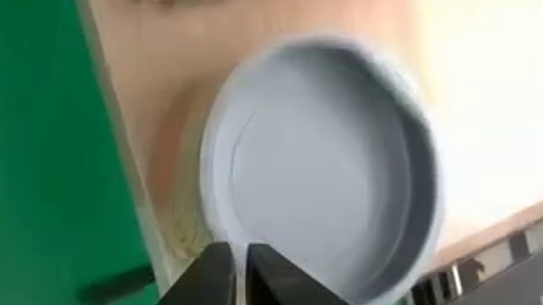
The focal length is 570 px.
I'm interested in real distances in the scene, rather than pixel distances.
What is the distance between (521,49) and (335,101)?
0.406 ft

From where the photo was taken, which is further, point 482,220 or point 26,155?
point 26,155

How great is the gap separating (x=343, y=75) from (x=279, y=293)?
0.193ft

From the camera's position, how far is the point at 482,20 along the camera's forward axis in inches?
8.30

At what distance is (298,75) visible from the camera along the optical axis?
121 millimetres

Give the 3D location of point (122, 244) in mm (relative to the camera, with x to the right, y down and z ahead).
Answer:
(-76, 47, 279)

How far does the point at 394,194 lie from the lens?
12.8 cm

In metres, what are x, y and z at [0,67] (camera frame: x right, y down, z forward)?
(-0.129, -0.041, 0.257)

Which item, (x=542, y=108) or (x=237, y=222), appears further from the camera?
(x=542, y=108)

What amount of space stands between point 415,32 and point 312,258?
10.4 centimetres

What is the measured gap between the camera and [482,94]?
20.8 cm

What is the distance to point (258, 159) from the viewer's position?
0.116m

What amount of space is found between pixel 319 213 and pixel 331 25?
7.7 cm

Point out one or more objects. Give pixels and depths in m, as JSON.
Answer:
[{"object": "tin", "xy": [321, 164], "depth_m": 0.122}]

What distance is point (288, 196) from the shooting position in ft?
0.388

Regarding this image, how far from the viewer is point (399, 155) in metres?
0.130

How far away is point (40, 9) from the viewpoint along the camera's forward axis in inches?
10.63

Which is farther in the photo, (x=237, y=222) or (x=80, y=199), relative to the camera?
(x=80, y=199)
